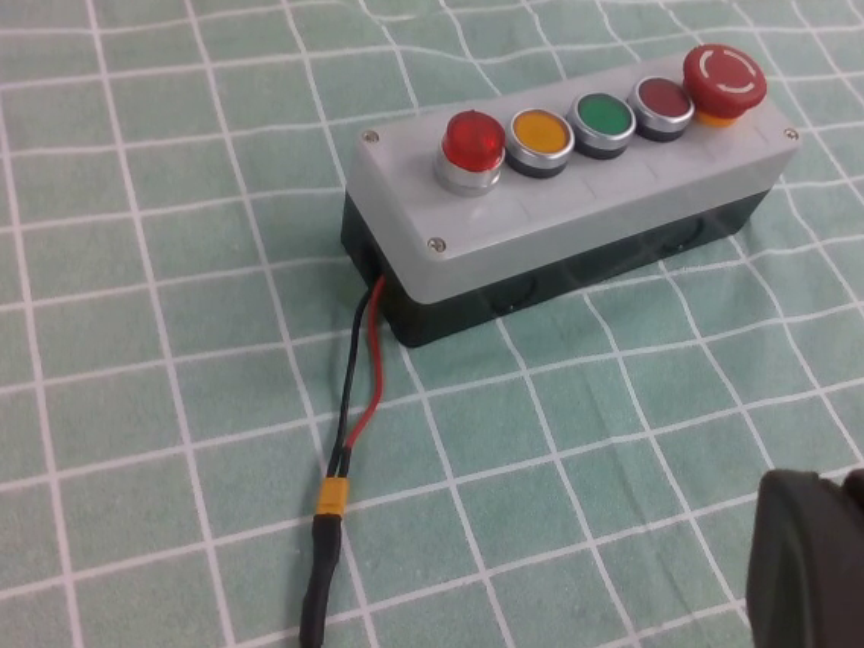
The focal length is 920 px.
width across the button located at column 663, row 107 (centimeters): 2.7
